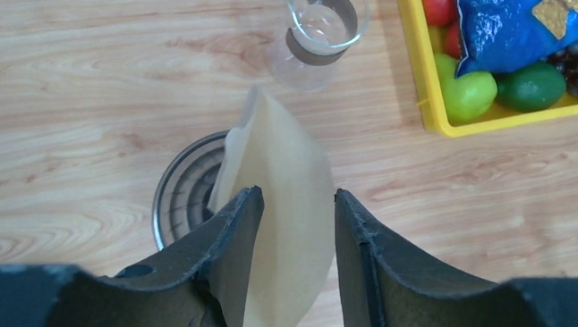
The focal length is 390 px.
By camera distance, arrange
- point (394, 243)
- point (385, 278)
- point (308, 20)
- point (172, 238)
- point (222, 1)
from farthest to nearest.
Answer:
point (222, 1), point (308, 20), point (172, 238), point (394, 243), point (385, 278)

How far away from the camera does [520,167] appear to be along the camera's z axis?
0.507 m

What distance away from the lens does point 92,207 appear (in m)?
0.426

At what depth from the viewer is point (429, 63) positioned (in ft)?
1.411

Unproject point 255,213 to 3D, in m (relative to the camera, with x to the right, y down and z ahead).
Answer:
(-0.012, 0.018, 0.142)

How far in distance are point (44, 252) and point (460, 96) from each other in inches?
19.04

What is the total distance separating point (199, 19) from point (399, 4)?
0.831 feet

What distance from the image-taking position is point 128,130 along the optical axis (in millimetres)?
437

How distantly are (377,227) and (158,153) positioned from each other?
378 mm

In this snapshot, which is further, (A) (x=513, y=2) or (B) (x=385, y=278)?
(A) (x=513, y=2)

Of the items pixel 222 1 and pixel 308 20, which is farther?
pixel 222 1

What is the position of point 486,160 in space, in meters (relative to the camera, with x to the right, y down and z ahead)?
(0.259, -0.004, 0.500)

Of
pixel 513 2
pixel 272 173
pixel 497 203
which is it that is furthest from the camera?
pixel 497 203

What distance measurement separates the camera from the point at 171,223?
0.247 m

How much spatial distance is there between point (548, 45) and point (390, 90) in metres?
0.181

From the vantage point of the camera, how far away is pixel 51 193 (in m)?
0.420

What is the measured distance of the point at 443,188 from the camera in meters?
0.489

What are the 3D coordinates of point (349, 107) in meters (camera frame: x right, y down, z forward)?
(0.075, -0.069, 0.477)

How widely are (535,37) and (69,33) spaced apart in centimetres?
51.7

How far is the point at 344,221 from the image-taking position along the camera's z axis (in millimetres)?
118

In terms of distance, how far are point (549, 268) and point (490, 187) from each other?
135 mm

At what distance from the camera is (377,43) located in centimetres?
48.8

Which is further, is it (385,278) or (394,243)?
(394,243)
